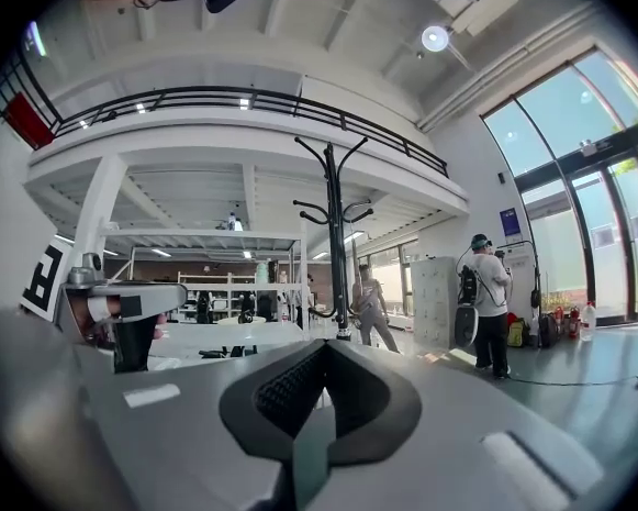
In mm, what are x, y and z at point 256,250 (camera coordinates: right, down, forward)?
(-716, -64, 1849)

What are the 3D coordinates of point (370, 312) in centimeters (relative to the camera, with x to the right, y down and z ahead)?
(77.8, 86.9, 236.2)

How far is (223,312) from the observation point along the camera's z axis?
5043 millimetres

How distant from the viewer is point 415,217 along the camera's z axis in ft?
11.189

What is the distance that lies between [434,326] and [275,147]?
387.7cm

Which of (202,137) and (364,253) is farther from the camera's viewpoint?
(364,253)

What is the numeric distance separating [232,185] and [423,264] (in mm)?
3747

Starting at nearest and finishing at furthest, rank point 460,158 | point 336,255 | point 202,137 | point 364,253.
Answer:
point 336,255
point 202,137
point 460,158
point 364,253

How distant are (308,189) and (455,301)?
3.409m

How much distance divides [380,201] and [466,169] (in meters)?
2.116

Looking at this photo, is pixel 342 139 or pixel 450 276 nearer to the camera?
pixel 342 139

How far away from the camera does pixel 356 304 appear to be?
8.095 ft

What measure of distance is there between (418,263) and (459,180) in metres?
1.958

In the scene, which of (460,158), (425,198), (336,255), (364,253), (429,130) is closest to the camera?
(336,255)

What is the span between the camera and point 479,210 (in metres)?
2.280

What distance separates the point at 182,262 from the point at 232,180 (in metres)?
4.281

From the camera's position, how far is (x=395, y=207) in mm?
2992

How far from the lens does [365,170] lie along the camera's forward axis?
66.64 inches

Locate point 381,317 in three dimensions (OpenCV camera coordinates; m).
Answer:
(0.958, 0.950, 2.354)

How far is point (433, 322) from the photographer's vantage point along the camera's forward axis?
2.757 meters

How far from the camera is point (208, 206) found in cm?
270.0

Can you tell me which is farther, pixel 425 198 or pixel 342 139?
pixel 425 198

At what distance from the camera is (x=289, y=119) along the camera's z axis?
1392mm
